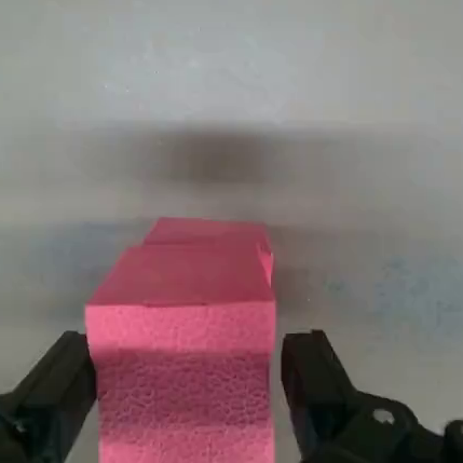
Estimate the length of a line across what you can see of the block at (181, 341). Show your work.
Physical span: about 5.3 cm
Endpoints: (87, 341), (273, 341)
Span in pixels = 273 - 87 = 186 px
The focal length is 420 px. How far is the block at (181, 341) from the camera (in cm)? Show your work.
Depth = focal length * physical span / span in pixels = 420 * 5.3 / 186 = 12.0 cm
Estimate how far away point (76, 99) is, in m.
0.23
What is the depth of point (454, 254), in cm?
25.1
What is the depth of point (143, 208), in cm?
24.4
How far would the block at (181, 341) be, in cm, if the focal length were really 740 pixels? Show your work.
Depth = focal length * physical span / span in pixels = 740 * 5.3 / 186 = 21.1 cm
